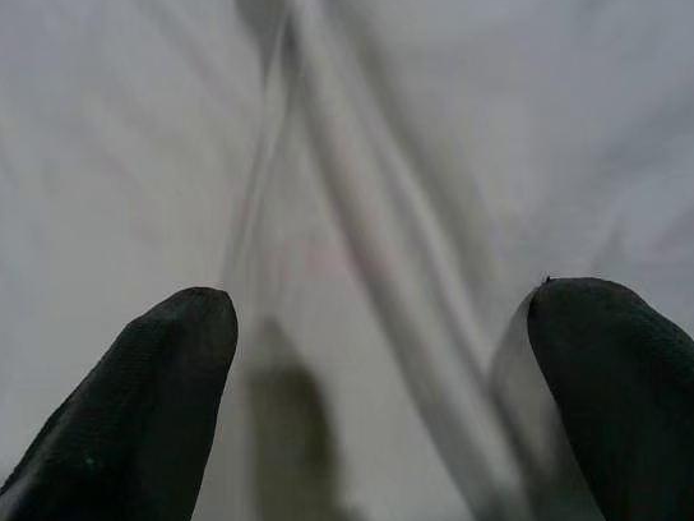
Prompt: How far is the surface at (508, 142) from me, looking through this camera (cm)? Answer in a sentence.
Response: The depth is 11.6 cm.

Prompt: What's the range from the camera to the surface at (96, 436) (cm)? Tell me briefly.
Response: 6.0 cm, roughly.

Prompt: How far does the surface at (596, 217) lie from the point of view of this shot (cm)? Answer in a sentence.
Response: It's roughly 10.8 cm from the lens.

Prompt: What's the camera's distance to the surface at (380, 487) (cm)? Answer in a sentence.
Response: I'd say 11.8 cm.

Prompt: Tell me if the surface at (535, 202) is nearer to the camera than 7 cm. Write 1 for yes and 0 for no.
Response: 0

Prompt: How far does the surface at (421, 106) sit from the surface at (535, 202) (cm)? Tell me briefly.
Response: Estimated: 3.6 cm.

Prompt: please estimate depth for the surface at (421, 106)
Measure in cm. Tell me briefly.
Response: Somewhere near 12.5 cm.

